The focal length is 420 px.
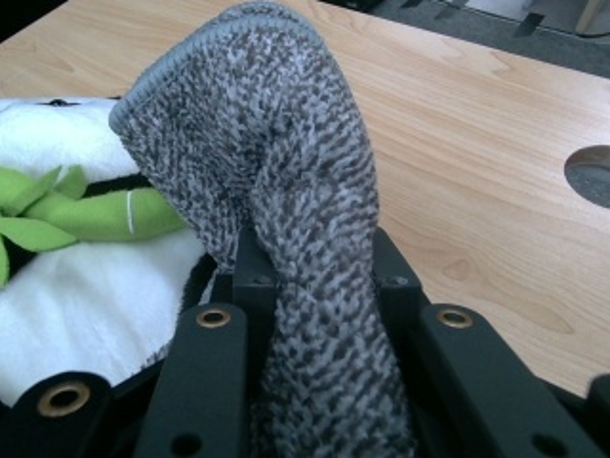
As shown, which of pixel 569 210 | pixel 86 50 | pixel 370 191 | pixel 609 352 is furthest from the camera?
pixel 86 50

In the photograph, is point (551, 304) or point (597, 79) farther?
point (597, 79)

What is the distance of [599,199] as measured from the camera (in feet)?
0.821

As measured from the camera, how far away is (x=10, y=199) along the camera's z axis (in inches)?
5.68

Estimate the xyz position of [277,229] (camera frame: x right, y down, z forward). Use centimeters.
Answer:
(-0.5, 0.0, 8.0)

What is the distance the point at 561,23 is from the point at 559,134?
52.84 inches

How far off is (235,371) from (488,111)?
11.41 inches

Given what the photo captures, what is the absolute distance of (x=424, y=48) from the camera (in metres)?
0.338

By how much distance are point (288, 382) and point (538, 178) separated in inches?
9.59

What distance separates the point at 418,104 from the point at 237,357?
0.926 ft

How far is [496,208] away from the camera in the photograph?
250 millimetres

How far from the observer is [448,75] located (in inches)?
12.52

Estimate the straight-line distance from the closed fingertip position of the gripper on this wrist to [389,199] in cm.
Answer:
15.9

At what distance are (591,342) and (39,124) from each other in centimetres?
27.1

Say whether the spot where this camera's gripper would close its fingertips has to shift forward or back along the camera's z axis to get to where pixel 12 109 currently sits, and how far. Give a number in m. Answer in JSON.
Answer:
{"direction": "forward", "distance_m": 0.064}

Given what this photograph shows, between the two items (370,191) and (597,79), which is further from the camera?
(597,79)

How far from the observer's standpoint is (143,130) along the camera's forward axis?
0.300ft

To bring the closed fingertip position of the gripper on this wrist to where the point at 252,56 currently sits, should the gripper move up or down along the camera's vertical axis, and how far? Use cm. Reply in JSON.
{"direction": "up", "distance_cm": 4.1}

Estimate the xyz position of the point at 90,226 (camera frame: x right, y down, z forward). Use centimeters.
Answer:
(-7.7, -0.1, 14.3)

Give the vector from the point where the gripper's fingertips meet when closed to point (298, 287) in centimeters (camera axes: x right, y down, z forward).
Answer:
(-0.2, 0.4, -3.9)

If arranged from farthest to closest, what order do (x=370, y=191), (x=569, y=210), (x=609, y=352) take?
(x=569, y=210) → (x=609, y=352) → (x=370, y=191)

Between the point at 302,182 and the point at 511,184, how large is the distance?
0.218m

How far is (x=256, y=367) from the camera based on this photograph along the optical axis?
7.5cm

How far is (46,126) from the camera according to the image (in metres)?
0.171

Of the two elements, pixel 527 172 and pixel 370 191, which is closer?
pixel 370 191

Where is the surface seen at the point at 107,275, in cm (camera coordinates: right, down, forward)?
(-7.0, 1.7, 14.2)

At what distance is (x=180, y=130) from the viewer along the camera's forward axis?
3.56 inches
